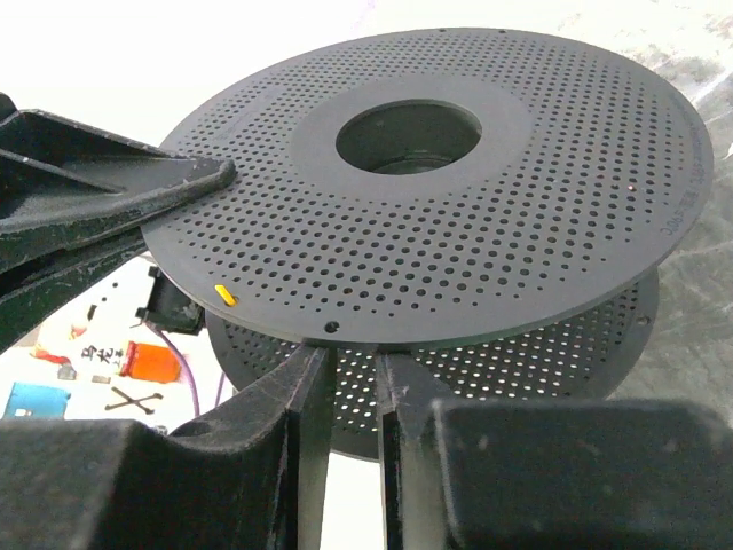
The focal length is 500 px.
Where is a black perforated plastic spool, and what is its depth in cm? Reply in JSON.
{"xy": [454, 254], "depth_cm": 13.7}
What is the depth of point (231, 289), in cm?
13.8
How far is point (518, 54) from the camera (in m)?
0.21
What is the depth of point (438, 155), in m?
0.21
